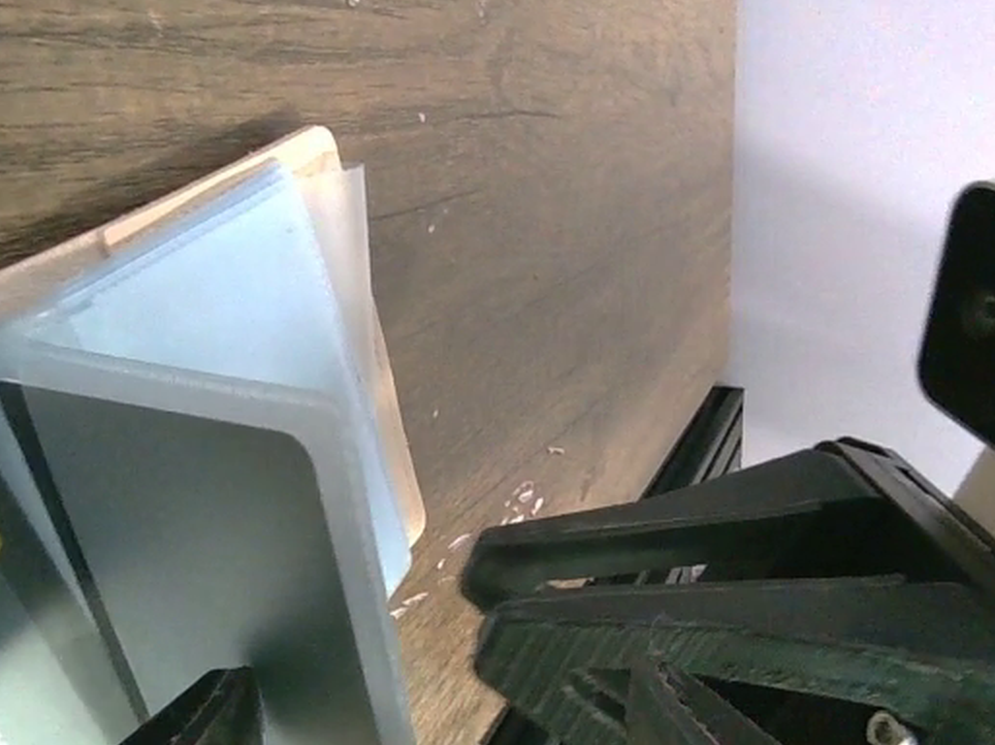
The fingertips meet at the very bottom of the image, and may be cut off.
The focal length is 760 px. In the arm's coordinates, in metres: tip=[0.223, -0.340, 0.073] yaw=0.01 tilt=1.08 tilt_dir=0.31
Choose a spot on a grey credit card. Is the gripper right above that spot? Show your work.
Grey credit card: at (181, 563)
Where the gripper would land: (110, 613)
Error right in the image: about -0.019 m (measured parallel to the ground, though from here the point appears right of the landing spot)
Error up in the image: about 0.021 m
Image right, in the arm's axes = (cos(yaw), sin(yaw)) = (cos(0.01), sin(0.01)) = (1.000, 0.010)
Image up, in the arm's axes = (-sin(yaw), cos(yaw)) = (-0.010, 1.000)
Move = error right * image right + error up * image up = -0.019 * (1.000, 0.010) + 0.021 * (-0.010, 1.000) = (-0.019, 0.021) m
Goal = tip + move = (0.223, -0.340) + (-0.019, 0.021) = (0.204, -0.319) m
Length of the move = sqrt((-0.019)^2 + 0.021^2) = 0.028 m
Lined up (within 0.02 m)? 0.028 >= 0.02, so no
